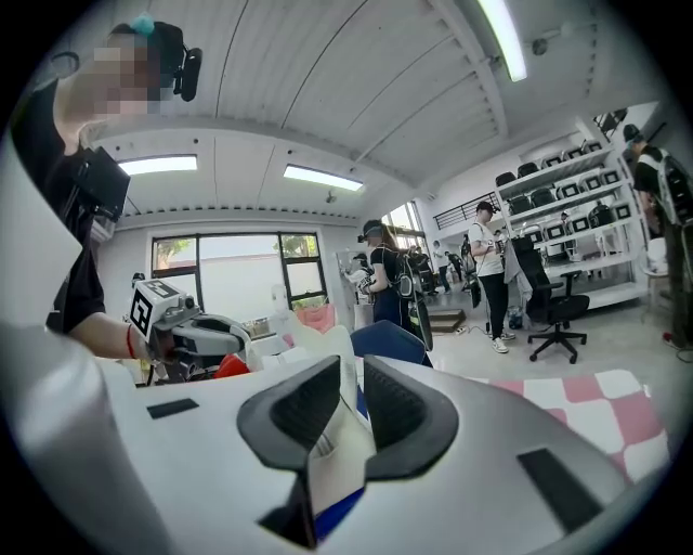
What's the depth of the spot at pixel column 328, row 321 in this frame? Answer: ~229.5 centimeters
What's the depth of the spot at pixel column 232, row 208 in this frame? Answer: ~265.2 centimeters
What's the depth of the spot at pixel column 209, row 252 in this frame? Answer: ~265.3 centimeters
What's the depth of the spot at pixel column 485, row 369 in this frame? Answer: ~122.1 centimeters
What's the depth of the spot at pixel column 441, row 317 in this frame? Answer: ~270.2 centimeters
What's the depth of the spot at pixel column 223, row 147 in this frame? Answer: ~138.4 centimeters
